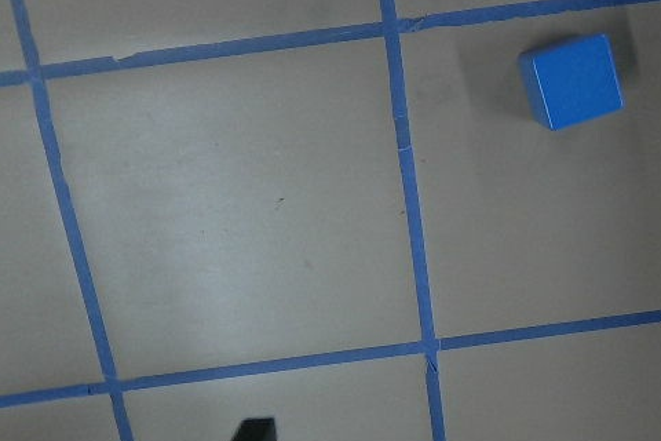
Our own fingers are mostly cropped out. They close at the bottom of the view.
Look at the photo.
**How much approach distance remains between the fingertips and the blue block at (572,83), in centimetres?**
That'd be 25.3 centimetres.

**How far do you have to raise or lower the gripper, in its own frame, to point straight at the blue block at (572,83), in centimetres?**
You'd move 10.7 centimetres up.

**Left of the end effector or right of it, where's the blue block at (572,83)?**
Right, I think.

